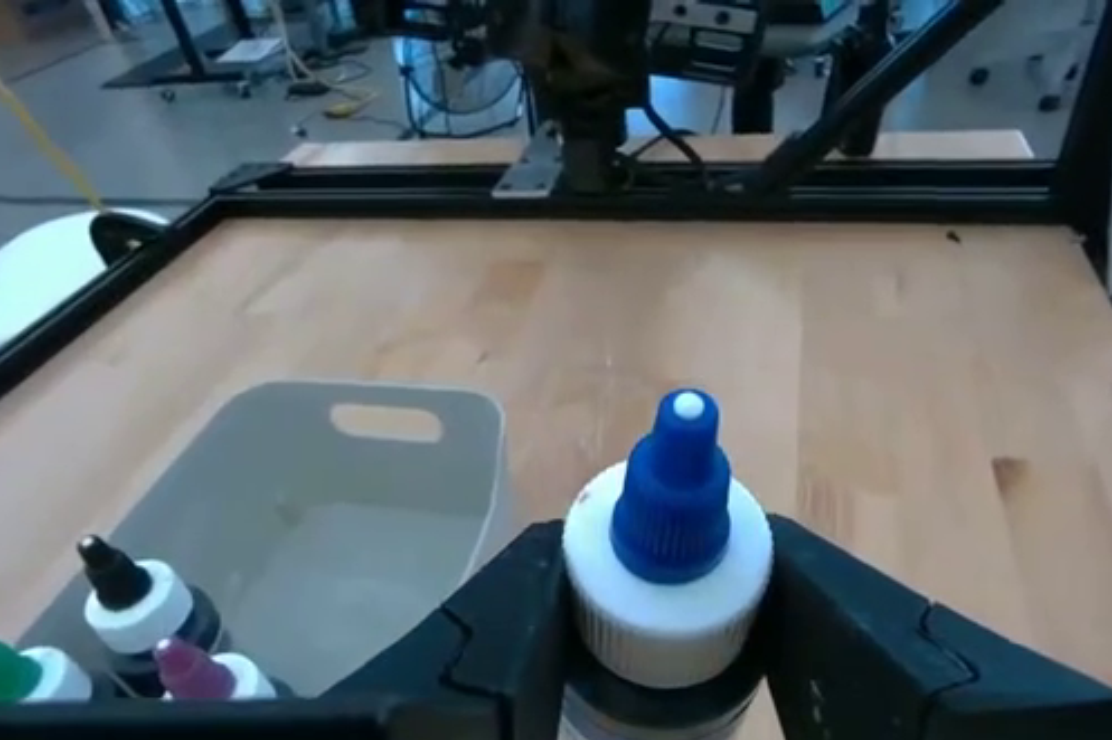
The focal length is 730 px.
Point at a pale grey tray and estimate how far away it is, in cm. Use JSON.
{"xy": [323, 510], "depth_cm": 37.9}
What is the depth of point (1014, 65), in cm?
320.8
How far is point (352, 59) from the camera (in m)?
4.235
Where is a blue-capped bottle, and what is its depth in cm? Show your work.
Pixel: (665, 524)
Edges: (576, 595), (760, 599)
Span in pixels = sqrt((760 - 576)^2 + (599 - 595)^2) = 184 px
Real span: about 2.2 cm
Depth = focal length * real span / span in pixels = 730 * 2.2 / 184 = 8.7 cm
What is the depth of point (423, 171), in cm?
67.7
